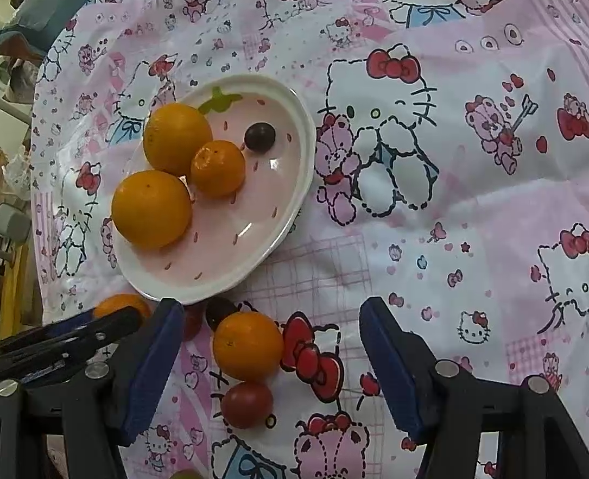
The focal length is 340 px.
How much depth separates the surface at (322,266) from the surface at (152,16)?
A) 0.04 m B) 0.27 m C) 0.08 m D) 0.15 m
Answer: D
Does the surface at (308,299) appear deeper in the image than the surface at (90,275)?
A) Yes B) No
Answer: B
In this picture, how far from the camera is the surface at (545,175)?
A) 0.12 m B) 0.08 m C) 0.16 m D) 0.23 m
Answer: C
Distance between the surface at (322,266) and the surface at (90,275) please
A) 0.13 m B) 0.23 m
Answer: B
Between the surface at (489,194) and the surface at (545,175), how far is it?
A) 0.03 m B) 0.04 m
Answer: B
